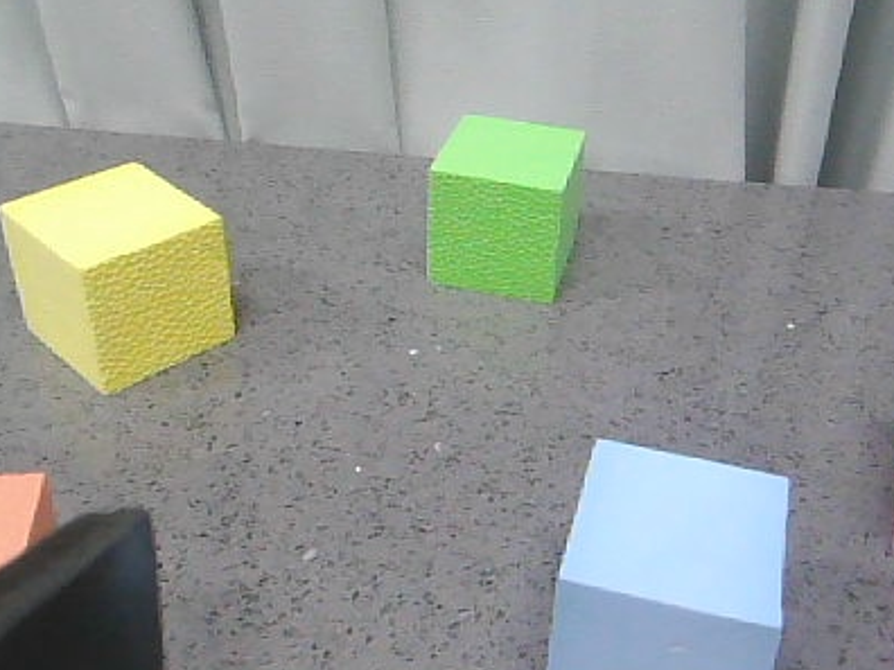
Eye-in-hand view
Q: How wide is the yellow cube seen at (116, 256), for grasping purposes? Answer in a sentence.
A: My estimate is 89 mm.
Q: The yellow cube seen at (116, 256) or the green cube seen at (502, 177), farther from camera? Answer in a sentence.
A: It would be the green cube.
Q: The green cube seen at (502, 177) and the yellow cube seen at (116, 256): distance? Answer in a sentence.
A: I get 163 mm.
